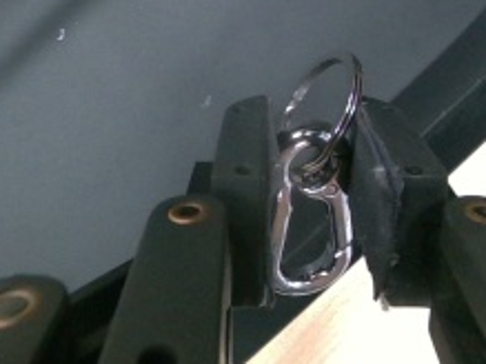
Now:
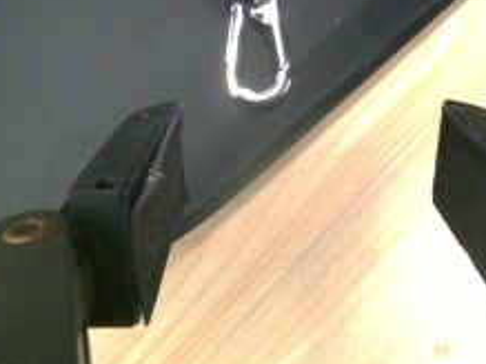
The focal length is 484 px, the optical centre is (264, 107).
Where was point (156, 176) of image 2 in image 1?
on the gripper
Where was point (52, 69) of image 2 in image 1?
[24, 216]
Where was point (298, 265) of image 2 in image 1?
out of view
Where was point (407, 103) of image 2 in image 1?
hidden
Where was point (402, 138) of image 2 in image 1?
hidden
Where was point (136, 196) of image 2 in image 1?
on the gripper
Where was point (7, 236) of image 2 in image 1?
on the gripper
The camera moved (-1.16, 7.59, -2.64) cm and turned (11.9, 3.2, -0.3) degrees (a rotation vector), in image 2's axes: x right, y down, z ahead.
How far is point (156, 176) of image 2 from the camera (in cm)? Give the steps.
In image 1: it moves with the camera, so can't triangulate
Depth ≈ 8.1 cm
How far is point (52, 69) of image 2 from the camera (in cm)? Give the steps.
In image 1: (24, 216)
Lens distortion: small
With the camera's turn undone = (24, 216) rotated by (-11.9, -3.2, 0.3) degrees = (-31, 333)
Shift in y = 333 - 69 = 264 px
Pixels from centre = 333 - 107 = 226 px
Depth = (focal length · move down - pixels from centre · move ahead) / shift = (484 · 7.59 - 226 · (-2.64)) / 264 = (3673.56 - (-596.64)) / 264 = 4270.2 / 264 = 16.2 cm
